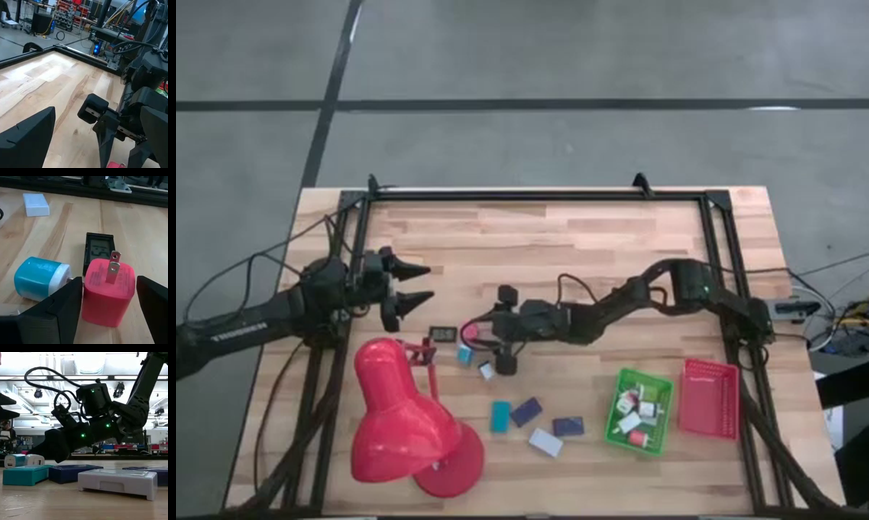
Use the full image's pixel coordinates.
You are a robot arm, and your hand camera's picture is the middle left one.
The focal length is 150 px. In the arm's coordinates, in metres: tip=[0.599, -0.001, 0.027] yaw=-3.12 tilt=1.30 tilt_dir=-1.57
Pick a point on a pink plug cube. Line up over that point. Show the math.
Pink plug cube: at (108, 291)
Going straight down, the gripper lands at: (113, 284)
Error right in the image ~ -0.005 m
Error up in the image ~ -0.012 m
Image right, in the arm's axes = (cos(yaw), sin(yaw)) = (cos(-3.12), sin(-3.12)) = (-1.000, -0.022)
Image up, in the arm's axes = (-sin(yaw), cos(yaw)) = (0.022, -1.000)
Move = error right * image right + error up * image up = -0.005 * (-1.000, -0.022) + (-0.012) * (0.022, -1.000) = (0.005, 0.012) m
Target = tip + move = (0.599, -0.001) + (0.005, 0.012) = (0.604, 0.011) m
Length of the move = sqrt(0.005**2 + 0.012**2) = 0.013 m
Lined up already (within 0.02 m)? 0.013 < 0.02, so yes
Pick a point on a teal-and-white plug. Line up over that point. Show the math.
Teal-and-white plug: at (41, 278)
Going straight down, the gripper lands at: (113, 284)
Error right in the image ~ -0.052 m
Error up in the image ~ 0.002 m
Image right, in the arm's axes = (cos(yaw), sin(yaw)) = (cos(-3.12), sin(-3.12)) = (-1.000, -0.022)
Image up, in the arm's axes = (-sin(yaw), cos(yaw)) = (0.022, -1.000)
Move = error right * image right + error up * image up = -0.052 * (-1.000, -0.022) + 0.002 * (0.022, -1.000) = (0.052, -0.001) m
Target = tip + move = (0.599, -0.001) + (0.052, -0.001) = (0.651, -0.002) m
Length of the move = sqrt(0.052**2 + (-0.001)**2) = 0.052 m
Lined up already (within 0.02 m)? 0.052 >= 0.02, so no
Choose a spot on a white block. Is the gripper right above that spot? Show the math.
White block: at (36, 204)
Going straight down, the gripper lands at: (113, 284)
Error right in the image ~ -0.108 m
Error up in the image ~ 0.163 m
Image right, in the arm's axes = (cos(yaw), sin(yaw)) = (cos(-3.12), sin(-3.12)) = (-1.000, -0.022)
Image up, in the arm's axes = (-sin(yaw), cos(yaw)) = (0.022, -1.000)
Move = error right * image right + error up * image up = -0.108 * (-1.000, -0.022) + 0.163 * (0.022, -1.000) = (0.112, -0.161) m
Target = tip + move = (0.599, -0.001) + (0.112, -0.161) = (0.711, -0.162) m
Length of the move = sqrt(0.112**2 + (-0.161)**2) = 0.196 m
Lined up (within 0.02 m)? 0.196 >= 0.02, so no
